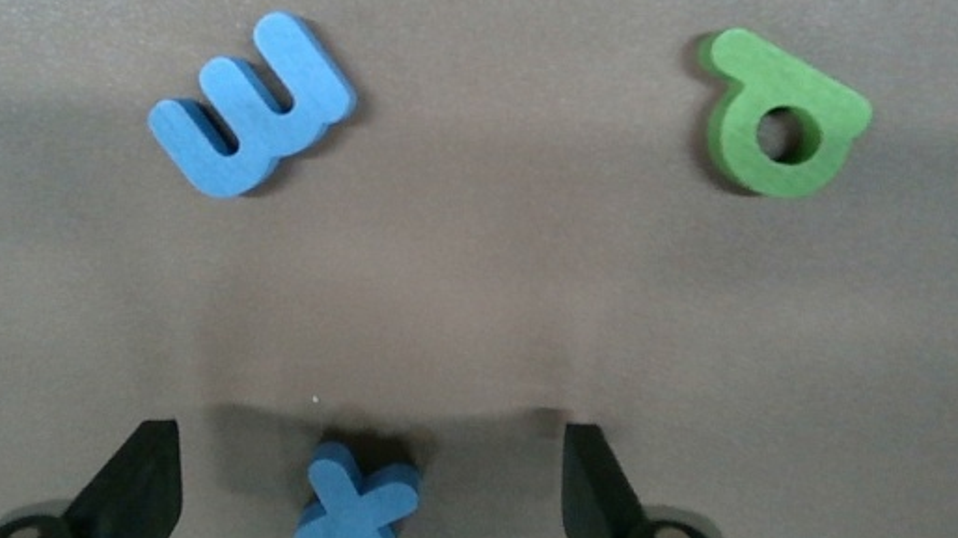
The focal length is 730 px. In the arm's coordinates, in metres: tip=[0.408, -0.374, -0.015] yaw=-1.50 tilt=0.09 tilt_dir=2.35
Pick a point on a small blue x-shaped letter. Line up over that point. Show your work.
Small blue x-shaped letter: pixel (355, 516)
Where the gripper would land: (370, 470)
Offset right in the image ≈ -0.002 m
Offset up in the image ≈ -0.003 m
Image right, in the arm's axes = (cos(yaw), sin(yaw)) = (cos(-1.50), sin(-1.50)) = (0.071, -0.997)
Image up, in the arm's axes = (-sin(yaw), cos(yaw)) = (0.997, 0.071)
Move = offset right · image right + offset up · image up = -0.002 · (0.071, -0.997) + (-0.003) · (0.997, 0.071) = (-0.003, 0.002) m
New position = tip + move = (0.408, -0.374) + (-0.003, 0.002) = (0.405, -0.372) m
Length of the move = √((-0.003)² + 0.002²) = 0.004 m
Lined up already (within 0.02 m)? 0.004 < 0.02, so yes
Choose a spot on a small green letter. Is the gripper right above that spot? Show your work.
Small green letter: pixel (768, 79)
Where the gripper would land: (370, 470)
Offset right in the image ≈ 0.076 m
Offset up in the image ≈ 0.087 m
Image right, in the arm's axes = (cos(yaw), sin(yaw)) = (cos(-1.50), sin(-1.50)) = (0.071, -0.997)
Image up, in the arm's axes = (-sin(yaw), cos(yaw)) = (0.997, 0.071)
Move = offset right · image right + offset up · image up = 0.076 · (0.071, -0.997) + 0.087 · (0.997, 0.071) = (0.092, -0.070) m
New position = tip + move = (0.408, -0.374) + (0.092, -0.070) = (0.500, -0.444) m
Length of the move = √(0.092² + (-0.070)²) = 0.116 m
Lined up (within 0.02 m)? 0.116 ≥ 0.02, so no
